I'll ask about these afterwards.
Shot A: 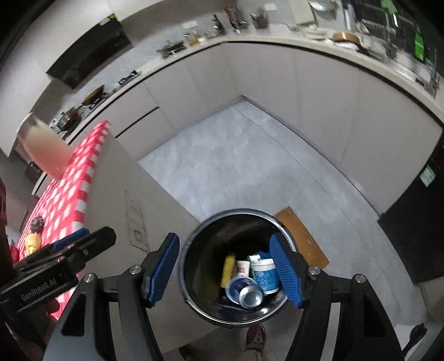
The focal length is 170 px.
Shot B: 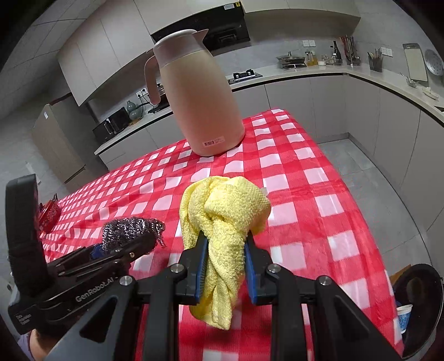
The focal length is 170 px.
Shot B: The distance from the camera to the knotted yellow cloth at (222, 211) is 0.101 meters.
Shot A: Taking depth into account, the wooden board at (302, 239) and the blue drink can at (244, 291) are 0.272 meters apart.
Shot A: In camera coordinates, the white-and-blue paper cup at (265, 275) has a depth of 0.380 meters.
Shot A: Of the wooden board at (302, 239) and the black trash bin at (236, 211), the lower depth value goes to the black trash bin.
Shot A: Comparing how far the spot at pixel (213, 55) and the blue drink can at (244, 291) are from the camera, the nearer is the blue drink can at (244, 291).
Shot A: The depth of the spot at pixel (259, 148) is 1.353 meters.
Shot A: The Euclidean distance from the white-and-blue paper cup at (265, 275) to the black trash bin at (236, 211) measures 0.186 meters.
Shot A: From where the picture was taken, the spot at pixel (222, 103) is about 1.755 meters away.
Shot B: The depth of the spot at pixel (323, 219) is 0.169 meters.
